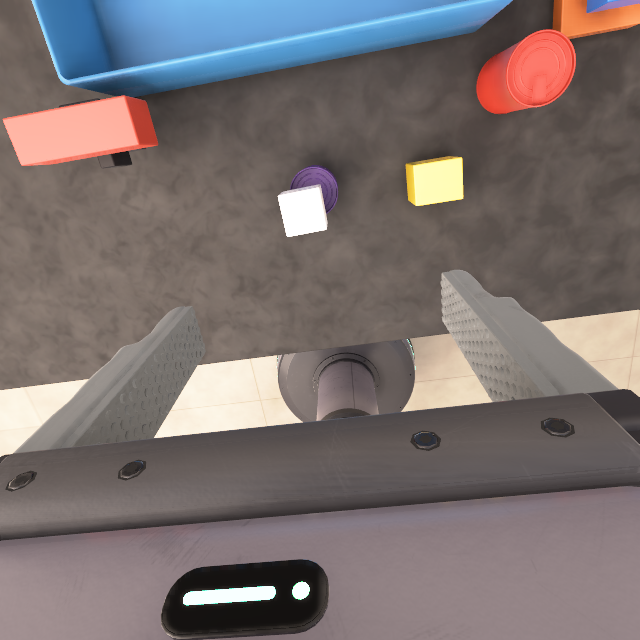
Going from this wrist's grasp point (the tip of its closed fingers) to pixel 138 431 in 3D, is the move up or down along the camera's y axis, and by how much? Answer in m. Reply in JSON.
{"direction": "down", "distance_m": 0.038}

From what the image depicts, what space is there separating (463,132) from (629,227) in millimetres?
278

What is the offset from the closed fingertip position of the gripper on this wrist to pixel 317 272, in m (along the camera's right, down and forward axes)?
(-0.003, -0.069, 0.435)

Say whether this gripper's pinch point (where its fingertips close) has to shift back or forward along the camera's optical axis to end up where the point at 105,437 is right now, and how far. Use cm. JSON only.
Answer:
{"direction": "back", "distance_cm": 7.3}

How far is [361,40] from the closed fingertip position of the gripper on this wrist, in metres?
0.394

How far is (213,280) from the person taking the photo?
0.631 meters

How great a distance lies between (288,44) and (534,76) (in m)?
0.258

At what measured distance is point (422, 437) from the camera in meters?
0.067

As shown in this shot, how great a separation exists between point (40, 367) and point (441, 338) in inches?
46.17

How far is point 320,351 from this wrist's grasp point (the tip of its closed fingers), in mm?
995

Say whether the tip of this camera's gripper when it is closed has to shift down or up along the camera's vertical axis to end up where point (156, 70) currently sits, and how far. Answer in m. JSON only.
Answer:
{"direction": "up", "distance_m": 0.253}

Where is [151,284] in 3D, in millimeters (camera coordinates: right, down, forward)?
(-262, -55, 637)

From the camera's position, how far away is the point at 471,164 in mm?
554

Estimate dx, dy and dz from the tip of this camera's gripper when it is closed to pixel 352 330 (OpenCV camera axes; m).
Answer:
(0.053, 0.020, 0.470)

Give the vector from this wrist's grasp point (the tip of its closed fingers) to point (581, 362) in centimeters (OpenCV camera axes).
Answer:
(6.4, 1.3, -8.7)

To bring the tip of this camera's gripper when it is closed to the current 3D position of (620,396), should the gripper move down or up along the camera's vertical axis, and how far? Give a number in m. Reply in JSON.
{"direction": "down", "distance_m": 0.018}

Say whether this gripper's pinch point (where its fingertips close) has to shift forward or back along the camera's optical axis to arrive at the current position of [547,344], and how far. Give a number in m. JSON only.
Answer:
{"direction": "back", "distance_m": 0.077}

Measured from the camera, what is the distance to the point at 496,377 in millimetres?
121

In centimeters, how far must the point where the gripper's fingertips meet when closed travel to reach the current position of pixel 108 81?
41.2

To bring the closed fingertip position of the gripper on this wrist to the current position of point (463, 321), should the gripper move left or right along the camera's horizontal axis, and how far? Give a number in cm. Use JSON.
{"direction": "right", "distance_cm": 5.4}
